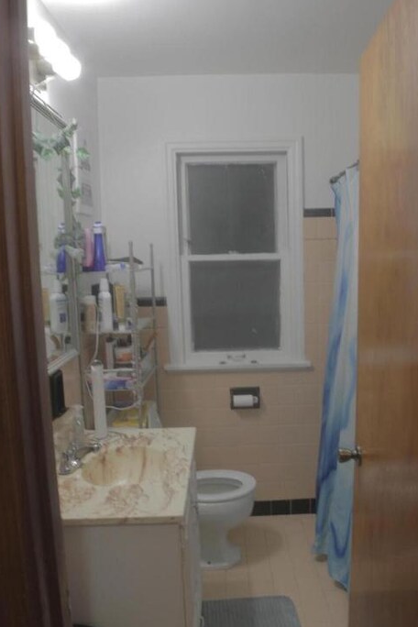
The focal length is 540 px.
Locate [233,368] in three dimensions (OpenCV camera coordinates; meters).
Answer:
(0.13, 0.30, 2.94)

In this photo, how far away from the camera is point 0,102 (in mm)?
748

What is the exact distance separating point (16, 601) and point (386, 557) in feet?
2.83

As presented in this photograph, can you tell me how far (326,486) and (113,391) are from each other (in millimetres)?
1117

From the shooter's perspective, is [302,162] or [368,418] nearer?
[368,418]

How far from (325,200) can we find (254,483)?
152cm

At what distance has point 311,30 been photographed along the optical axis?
7.48 ft

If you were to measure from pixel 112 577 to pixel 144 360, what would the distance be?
4.00 feet

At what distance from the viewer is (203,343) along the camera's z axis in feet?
10.0

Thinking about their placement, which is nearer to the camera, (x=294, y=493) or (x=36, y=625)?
(x=36, y=625)

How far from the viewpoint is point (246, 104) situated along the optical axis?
2855mm

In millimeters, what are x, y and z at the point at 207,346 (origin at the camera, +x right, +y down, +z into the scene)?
(-6, 187, 3063)

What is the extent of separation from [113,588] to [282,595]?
3.64 ft

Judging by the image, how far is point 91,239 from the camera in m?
2.22

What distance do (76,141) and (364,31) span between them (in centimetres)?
130

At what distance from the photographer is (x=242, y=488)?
2511 mm

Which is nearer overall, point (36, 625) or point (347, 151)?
point (36, 625)

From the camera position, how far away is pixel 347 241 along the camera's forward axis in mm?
2412

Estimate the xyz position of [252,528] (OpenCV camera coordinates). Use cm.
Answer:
(24, 119, 291)

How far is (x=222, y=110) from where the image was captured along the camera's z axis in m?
2.86

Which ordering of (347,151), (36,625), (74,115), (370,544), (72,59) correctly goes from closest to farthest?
1. (36,625)
2. (370,544)
3. (72,59)
4. (74,115)
5. (347,151)

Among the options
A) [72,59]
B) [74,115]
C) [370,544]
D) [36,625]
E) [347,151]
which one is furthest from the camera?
[347,151]

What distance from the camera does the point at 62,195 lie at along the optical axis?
2106 mm
